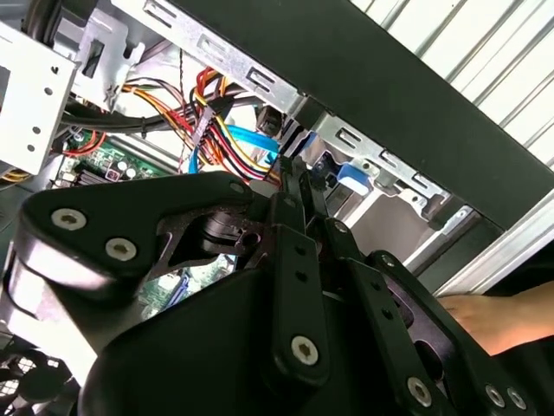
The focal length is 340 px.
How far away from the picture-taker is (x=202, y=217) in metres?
0.104

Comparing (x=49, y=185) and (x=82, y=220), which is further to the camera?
(x=49, y=185)

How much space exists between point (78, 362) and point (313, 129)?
123mm

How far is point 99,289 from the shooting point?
6.5 centimetres

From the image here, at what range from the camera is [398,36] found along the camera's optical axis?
295mm

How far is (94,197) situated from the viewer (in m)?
0.077

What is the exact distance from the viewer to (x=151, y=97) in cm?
24.0

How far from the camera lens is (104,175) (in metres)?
0.325

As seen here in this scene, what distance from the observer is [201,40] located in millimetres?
133

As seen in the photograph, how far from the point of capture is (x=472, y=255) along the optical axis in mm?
191

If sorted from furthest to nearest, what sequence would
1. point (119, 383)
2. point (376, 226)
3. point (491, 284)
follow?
1. point (491, 284)
2. point (376, 226)
3. point (119, 383)

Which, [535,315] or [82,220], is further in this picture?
[535,315]

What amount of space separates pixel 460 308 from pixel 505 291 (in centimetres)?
9.6

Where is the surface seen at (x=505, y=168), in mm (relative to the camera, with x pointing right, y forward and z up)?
(111, 164, 18)

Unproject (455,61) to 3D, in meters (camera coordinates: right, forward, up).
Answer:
(0.164, 0.308, 0.131)

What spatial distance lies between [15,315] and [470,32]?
0.362 m

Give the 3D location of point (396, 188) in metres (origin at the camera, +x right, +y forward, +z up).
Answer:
(0.066, 0.187, 0.010)

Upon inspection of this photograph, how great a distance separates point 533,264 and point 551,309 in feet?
0.210

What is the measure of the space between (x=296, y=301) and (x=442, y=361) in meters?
0.051

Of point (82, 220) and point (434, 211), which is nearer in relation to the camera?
point (82, 220)

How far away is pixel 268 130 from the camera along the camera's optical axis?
28.2 centimetres

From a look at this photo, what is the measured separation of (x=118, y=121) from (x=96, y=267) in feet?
0.699

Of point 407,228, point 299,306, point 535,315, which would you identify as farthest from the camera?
point 535,315
